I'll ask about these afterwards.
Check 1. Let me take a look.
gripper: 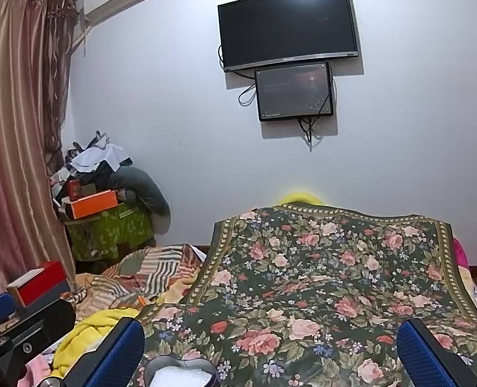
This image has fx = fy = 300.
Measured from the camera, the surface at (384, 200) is 1.49 m away.
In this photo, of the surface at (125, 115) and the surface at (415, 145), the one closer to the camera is the surface at (415, 145).
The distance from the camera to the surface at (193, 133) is 1.78 m.
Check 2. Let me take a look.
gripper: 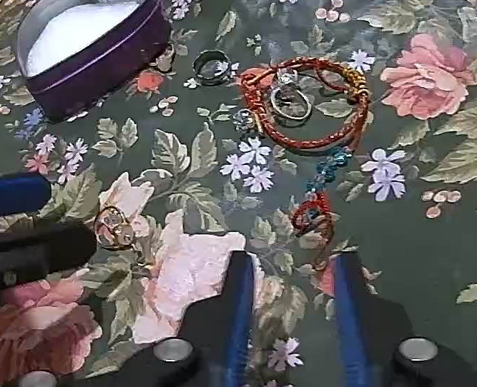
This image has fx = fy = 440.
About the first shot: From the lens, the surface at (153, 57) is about 1.77 m away.
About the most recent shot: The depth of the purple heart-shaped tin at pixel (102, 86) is 0.24 m.
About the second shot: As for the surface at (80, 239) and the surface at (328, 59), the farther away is the surface at (328, 59).
